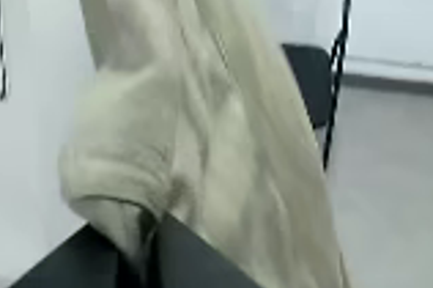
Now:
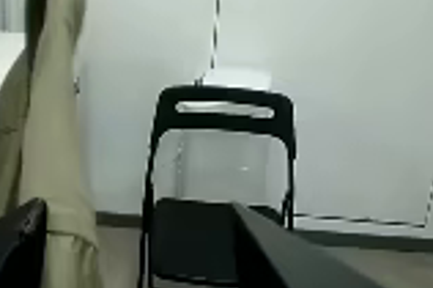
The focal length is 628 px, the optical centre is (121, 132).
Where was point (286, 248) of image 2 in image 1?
on the gripper
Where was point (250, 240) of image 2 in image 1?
on the gripper
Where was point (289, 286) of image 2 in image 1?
on the gripper
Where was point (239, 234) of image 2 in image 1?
on the gripper
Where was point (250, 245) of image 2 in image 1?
on the gripper
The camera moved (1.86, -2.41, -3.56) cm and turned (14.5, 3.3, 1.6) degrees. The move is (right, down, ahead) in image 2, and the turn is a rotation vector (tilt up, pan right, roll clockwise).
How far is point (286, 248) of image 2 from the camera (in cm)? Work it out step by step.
Match in image 1: it moves with the camera, so can't triangulate
Estimated depth ≈ 15.8 cm
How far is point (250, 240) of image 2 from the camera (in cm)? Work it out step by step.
Match in image 1: it moves with the camera, so can't triangulate
Estimated depth ≈ 17.0 cm
